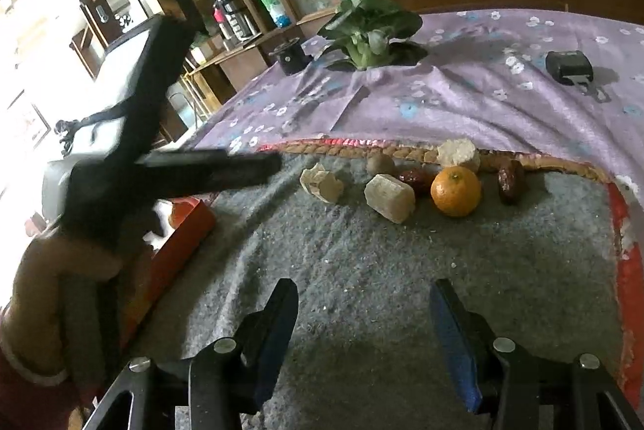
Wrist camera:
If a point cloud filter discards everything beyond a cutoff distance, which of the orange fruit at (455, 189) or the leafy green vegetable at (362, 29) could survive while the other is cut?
the orange fruit

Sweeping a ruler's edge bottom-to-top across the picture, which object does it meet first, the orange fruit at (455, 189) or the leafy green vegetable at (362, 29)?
the orange fruit

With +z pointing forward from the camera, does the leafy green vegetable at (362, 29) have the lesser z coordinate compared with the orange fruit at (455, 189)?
no

